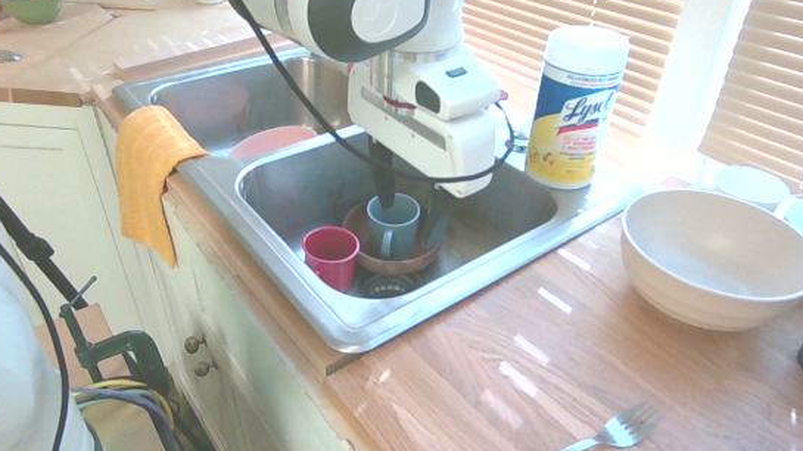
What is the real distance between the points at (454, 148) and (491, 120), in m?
0.043
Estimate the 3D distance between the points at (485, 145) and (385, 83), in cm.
10.7
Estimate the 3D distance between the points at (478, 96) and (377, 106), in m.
0.137
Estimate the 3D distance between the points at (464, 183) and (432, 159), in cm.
4.6
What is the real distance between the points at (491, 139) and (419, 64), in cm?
9.2
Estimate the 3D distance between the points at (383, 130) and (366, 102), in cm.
3.8
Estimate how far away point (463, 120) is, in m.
0.505
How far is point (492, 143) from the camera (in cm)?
52.0
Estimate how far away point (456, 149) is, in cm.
50.8
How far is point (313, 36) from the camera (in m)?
0.430
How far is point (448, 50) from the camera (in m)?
0.506
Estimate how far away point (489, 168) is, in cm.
53.1
